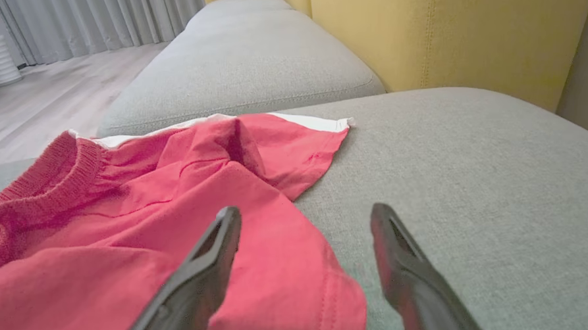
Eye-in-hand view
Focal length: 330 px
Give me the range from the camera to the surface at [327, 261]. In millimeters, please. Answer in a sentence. The z-distance from the camera to the surface at [327, 261] is 158mm.
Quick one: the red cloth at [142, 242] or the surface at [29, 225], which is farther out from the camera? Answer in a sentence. Checking the surface at [29, 225] against the red cloth at [142, 242], the farther from the camera turns out to be the surface at [29, 225].
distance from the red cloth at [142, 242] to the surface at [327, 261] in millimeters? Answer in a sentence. A straight line from the red cloth at [142, 242] to the surface at [327, 261] would be 104mm long.
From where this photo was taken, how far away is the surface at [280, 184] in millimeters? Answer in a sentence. The distance between the lens and the surface at [280, 184] is 245mm.
